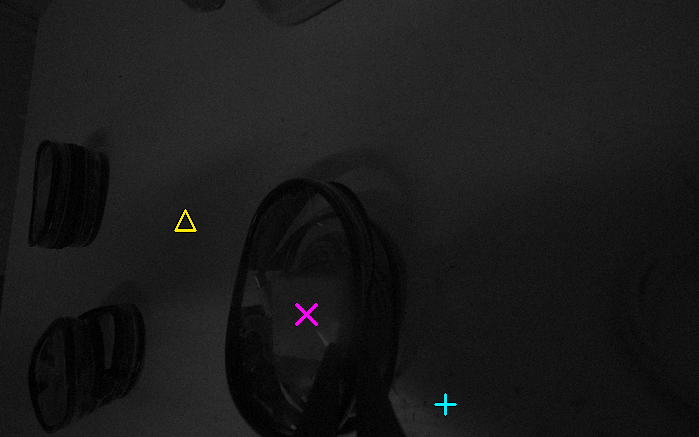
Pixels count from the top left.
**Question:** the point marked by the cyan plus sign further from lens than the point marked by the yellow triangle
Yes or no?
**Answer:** No

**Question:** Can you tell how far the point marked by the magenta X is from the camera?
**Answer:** 104 mm

